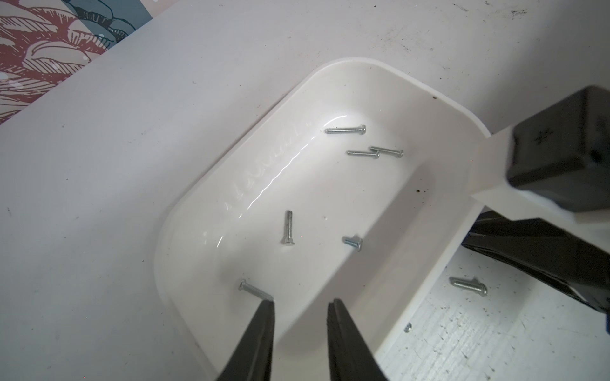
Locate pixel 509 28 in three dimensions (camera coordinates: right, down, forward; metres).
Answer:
(0.268, -0.191, 0.275)

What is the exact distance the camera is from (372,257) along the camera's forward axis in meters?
0.198

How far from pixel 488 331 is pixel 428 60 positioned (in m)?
0.278

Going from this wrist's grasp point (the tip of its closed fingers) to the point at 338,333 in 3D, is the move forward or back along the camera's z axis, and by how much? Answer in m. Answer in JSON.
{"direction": "back", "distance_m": 0.021}

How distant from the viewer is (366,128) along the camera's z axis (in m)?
0.240

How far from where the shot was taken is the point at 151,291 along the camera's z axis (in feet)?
0.696

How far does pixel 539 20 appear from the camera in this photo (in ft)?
0.897

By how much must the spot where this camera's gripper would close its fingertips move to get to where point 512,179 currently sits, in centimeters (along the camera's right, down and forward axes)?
(8.5, -5.3, -1.0)

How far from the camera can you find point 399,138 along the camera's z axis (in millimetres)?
233

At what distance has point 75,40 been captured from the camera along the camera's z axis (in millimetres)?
327

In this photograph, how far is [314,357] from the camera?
0.579 feet

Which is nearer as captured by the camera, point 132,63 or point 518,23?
point 518,23

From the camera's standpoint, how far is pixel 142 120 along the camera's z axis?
292mm

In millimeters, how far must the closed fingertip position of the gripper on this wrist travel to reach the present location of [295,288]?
107

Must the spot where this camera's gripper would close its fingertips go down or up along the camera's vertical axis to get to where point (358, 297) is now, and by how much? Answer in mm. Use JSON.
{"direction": "down", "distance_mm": 41}

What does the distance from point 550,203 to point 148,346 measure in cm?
29.3

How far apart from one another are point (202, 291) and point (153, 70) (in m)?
0.314

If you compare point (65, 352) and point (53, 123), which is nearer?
point (65, 352)

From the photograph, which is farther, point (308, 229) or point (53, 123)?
point (53, 123)

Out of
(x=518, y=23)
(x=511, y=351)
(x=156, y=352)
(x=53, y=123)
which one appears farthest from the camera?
(x=53, y=123)

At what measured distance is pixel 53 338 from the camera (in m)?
0.208

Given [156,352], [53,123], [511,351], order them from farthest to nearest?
[53,123]
[156,352]
[511,351]

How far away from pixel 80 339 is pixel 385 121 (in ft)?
1.209

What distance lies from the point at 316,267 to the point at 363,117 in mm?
164

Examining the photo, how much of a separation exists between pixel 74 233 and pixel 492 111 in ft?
1.610

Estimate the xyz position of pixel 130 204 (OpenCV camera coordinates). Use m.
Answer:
(-0.199, 0.020, 0.249)

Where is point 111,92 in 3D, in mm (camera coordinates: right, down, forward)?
(-284, -132, 318)
